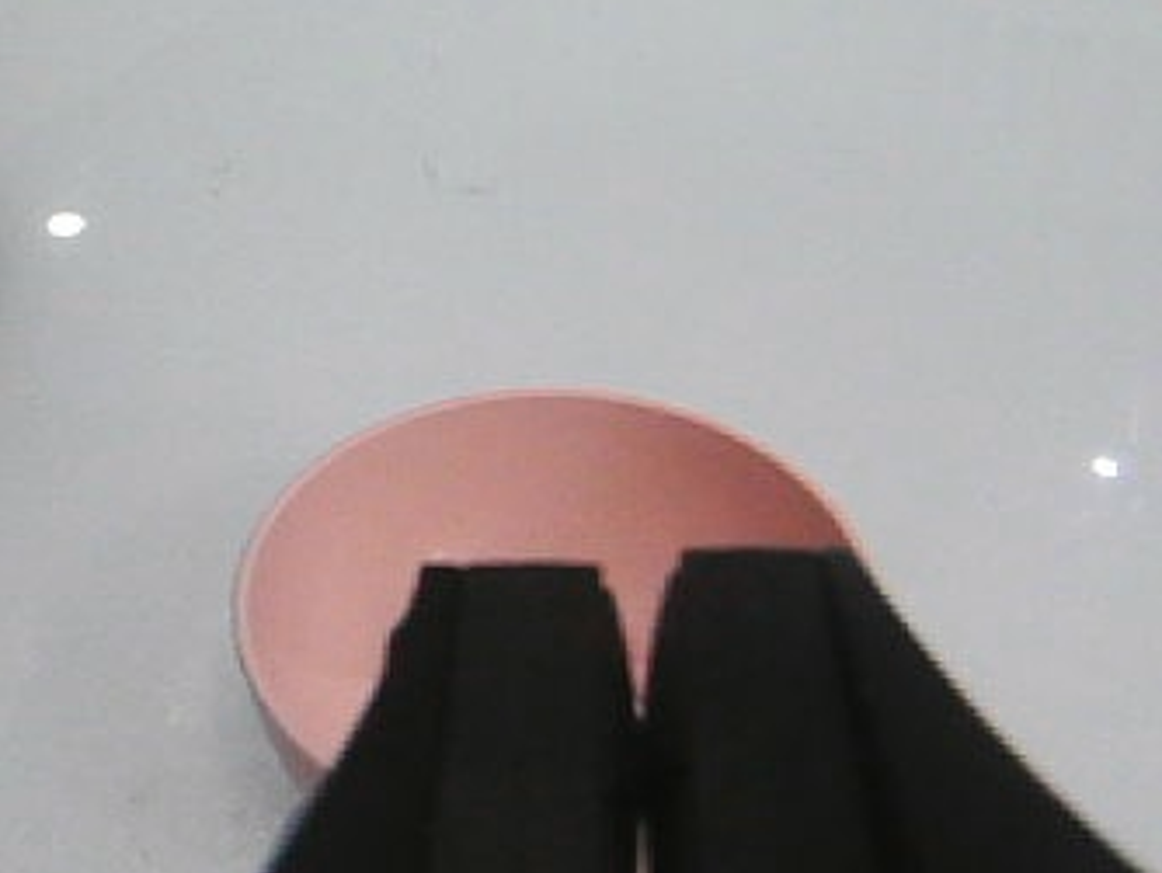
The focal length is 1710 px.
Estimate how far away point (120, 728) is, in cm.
39.7
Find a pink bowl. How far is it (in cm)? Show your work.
Position in the image: (621, 485)
Opposite edges: (237, 633), (786, 467)
Apparent size = sqrt((786 - 237)**2 + (633 - 467)**2) = 574 px
Physical size ~ 13.6 cm
Depth = focal length * physical size / apparent size = 1710 * 13.6 / 574 = 40.5 cm
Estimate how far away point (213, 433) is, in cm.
49.2
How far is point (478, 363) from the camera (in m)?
0.531
